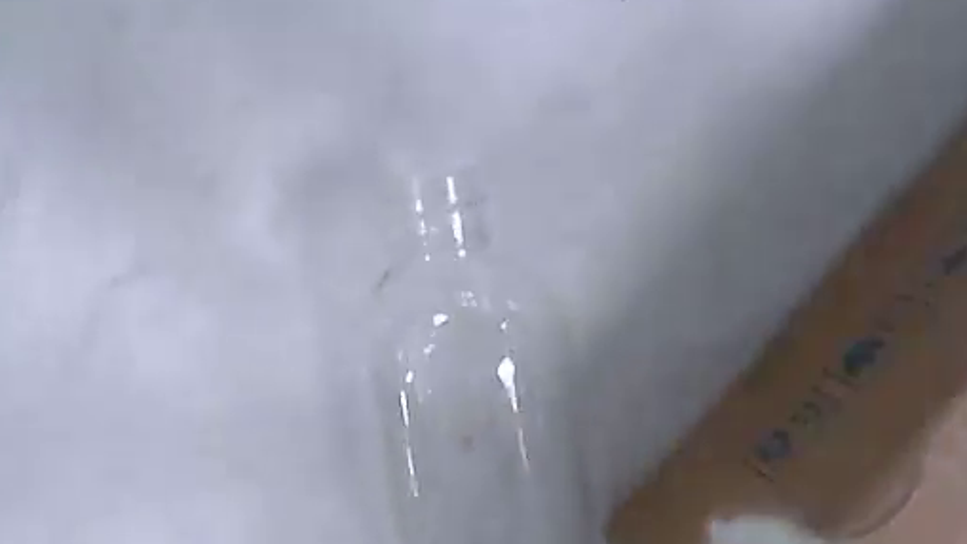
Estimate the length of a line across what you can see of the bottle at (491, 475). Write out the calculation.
Actual span ≈ 4.5 cm
Edges: (386, 486), (580, 466)
Apparent span = √((580 − 386)² + (486 − 466)²) = 195 px
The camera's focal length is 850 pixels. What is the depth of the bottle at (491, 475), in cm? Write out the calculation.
Depth = focal length × actual span / apparent span = 850 × 4.5 / 195 = 19.6 cm
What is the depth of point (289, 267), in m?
0.177
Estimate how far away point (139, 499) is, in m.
0.190
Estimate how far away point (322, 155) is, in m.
0.171
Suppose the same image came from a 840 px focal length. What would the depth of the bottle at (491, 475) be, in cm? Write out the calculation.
Depth = focal length × actual span / apparent span = 840 × 4.5 / 195 = 19.4 cm
